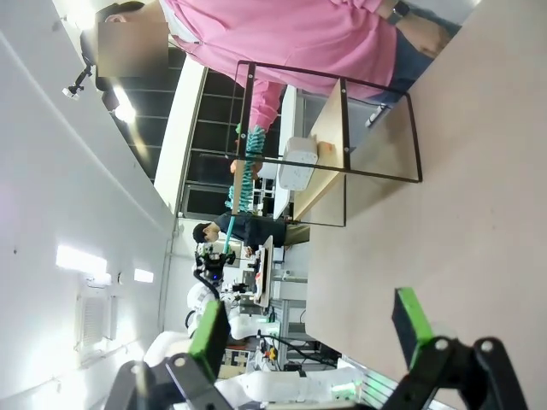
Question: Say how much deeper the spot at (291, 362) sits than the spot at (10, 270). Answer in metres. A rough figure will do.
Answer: roughly 0.8 m

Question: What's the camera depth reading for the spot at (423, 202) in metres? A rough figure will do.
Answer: roughly 0.5 m

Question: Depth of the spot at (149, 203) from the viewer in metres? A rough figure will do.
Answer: roughly 4.3 m

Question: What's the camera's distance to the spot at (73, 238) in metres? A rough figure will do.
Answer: roughly 2.3 m

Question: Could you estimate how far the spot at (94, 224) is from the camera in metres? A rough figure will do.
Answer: roughly 2.7 m

